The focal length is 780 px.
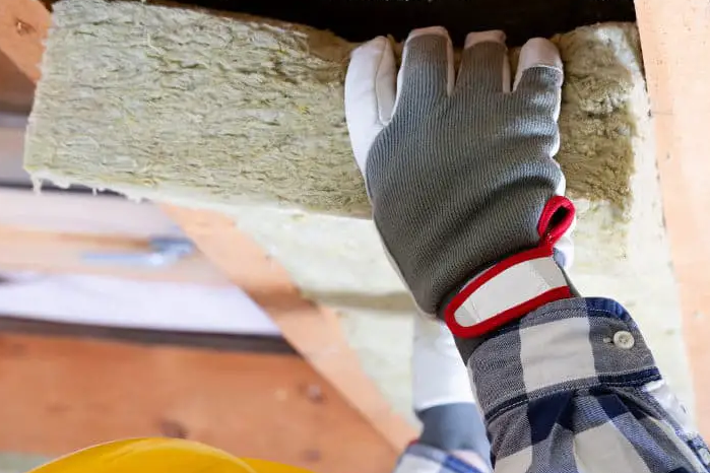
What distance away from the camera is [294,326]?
1.31 metres

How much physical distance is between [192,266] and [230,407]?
17.3 inches

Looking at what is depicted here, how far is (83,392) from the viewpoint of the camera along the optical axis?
5.60 feet

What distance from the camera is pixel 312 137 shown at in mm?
729

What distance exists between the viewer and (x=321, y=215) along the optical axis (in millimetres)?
844

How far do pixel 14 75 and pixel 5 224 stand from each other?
29 centimetres

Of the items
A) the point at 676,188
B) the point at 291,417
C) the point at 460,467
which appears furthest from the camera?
the point at 291,417

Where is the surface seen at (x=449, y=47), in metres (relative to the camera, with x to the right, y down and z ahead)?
(0.08, -0.17, 0.69)

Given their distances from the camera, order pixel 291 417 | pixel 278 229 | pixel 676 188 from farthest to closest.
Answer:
pixel 291 417 → pixel 278 229 → pixel 676 188

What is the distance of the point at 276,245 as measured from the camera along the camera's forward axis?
102 centimetres

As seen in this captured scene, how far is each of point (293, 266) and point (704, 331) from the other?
55cm

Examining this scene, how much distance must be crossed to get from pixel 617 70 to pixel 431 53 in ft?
0.51

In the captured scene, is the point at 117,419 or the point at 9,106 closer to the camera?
the point at 9,106

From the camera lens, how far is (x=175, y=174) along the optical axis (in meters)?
0.74

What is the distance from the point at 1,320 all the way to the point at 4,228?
1.35 ft

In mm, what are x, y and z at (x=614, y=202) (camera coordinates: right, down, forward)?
(220, -29, 663)

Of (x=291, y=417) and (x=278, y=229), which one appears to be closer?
(x=278, y=229)

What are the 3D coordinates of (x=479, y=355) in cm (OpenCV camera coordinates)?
(10, 10, 63)

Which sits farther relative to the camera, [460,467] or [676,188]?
[460,467]

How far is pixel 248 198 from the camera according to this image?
0.74m

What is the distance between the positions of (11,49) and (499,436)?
2.15ft

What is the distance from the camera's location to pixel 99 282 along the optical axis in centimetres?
148

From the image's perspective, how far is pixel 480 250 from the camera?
0.63 m
